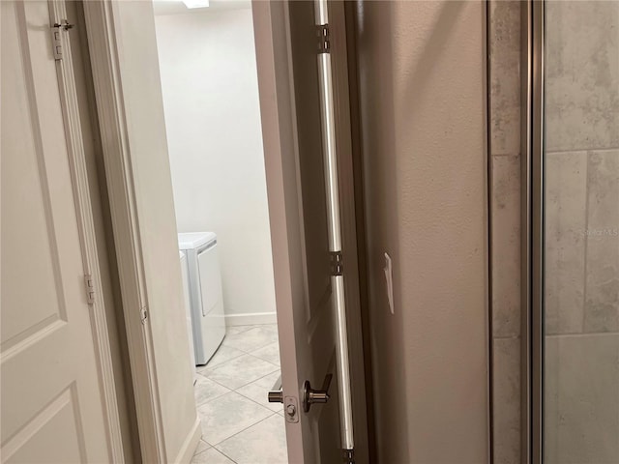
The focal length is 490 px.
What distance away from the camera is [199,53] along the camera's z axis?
4266 mm

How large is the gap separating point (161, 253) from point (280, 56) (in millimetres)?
1569

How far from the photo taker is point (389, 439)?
1.31 meters

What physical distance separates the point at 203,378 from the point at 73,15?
2520mm

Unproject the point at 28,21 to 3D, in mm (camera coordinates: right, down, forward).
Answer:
(-847, -634, 1473)

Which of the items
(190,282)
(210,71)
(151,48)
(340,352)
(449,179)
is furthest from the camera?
(210,71)

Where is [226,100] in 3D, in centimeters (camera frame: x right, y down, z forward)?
(-73, -117, 432)

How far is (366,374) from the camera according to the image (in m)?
1.62

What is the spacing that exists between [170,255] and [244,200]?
2.04 metres

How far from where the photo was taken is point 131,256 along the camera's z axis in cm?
195

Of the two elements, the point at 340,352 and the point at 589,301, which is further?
the point at 340,352

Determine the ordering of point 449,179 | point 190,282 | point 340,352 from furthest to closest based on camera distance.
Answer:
point 190,282 → point 340,352 → point 449,179

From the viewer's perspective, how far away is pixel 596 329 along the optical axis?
82 centimetres

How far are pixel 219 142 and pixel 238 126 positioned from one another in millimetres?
230

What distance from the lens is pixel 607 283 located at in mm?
787

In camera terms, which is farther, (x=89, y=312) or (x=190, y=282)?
(x=190, y=282)

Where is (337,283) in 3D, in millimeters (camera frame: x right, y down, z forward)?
(87, 163, 1534)

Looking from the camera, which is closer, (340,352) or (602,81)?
(602,81)

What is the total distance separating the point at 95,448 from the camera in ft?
5.72

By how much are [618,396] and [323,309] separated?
773 mm

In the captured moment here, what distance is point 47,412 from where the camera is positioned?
1.48 m

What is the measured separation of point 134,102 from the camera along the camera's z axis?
208 centimetres

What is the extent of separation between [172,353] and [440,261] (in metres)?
1.76
